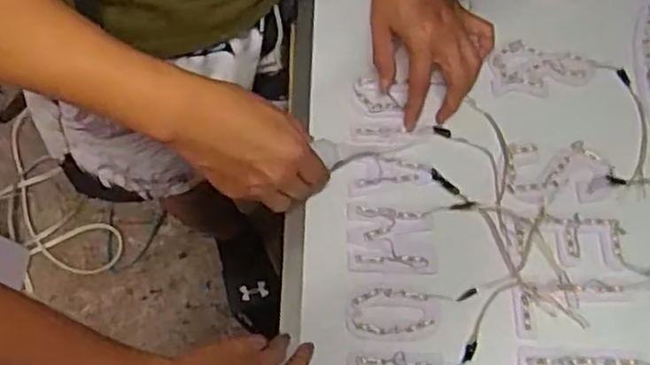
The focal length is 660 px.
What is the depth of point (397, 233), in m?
0.62
